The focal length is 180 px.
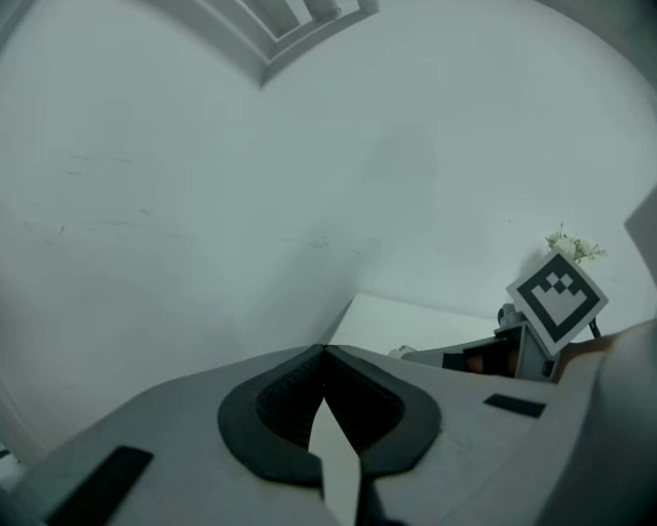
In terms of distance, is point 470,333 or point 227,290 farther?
point 227,290

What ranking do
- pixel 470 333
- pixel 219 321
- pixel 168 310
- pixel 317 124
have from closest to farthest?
pixel 470 333
pixel 168 310
pixel 317 124
pixel 219 321

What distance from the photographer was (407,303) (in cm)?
56.0

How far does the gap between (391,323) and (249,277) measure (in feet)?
1.930

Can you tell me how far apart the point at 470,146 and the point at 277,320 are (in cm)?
93.4

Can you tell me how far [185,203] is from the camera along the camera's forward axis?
489 millimetres

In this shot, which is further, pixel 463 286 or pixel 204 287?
pixel 204 287

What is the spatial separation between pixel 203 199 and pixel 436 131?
32.13 inches

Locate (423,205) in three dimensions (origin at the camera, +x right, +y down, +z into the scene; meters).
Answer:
(0.288, -0.171, 0.507)

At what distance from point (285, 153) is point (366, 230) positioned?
42.5 cm

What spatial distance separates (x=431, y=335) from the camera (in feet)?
1.334

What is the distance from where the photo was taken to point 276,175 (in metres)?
0.646

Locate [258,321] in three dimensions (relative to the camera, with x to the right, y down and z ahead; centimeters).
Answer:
(-31.0, 26.1, 76.3)

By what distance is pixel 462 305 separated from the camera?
505 millimetres

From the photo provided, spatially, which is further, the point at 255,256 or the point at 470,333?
the point at 255,256

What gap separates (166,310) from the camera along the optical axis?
1.582 feet

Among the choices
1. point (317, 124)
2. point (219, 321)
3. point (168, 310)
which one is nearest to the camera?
point (168, 310)

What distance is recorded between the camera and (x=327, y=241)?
617mm

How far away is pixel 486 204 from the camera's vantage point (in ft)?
1.448

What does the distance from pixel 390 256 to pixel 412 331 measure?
0.234 metres

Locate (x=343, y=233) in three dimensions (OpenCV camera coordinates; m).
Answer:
(0.048, -0.096, 0.598)

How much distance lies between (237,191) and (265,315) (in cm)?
54.4

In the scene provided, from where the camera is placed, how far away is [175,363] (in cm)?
50.8
